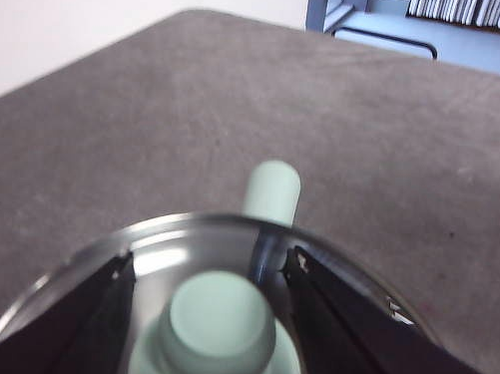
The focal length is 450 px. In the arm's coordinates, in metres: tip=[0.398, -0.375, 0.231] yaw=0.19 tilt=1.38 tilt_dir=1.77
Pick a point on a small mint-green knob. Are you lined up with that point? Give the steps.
Small mint-green knob: at (218, 319)
Spot straight below the gripper: (216, 284)
Offset right in the picture ≈ 0.001 m
Offset up in the picture ≈ -0.010 m
Picture right, in the arm's axes = (cos(yaw), sin(yaw)) = (cos(0.19), sin(0.19)) = (0.982, 0.189)
Picture up, in the arm's axes = (-sin(yaw), cos(yaw)) = (-0.189, 0.982)
Move = offset right × picture right + offset up × picture up = 0.001 × (0.982, 0.189) + (-0.010) × (-0.189, 0.982) = (0.003, -0.010) m
Goal = tip + move = (0.398, -0.375) + (0.003, -0.010) = (0.401, -0.385) m
Distance to move = √(0.003² + (-0.010)²) = 0.010 m
Lined up (within 0.02 m)? 0.010 < 0.02, so yes
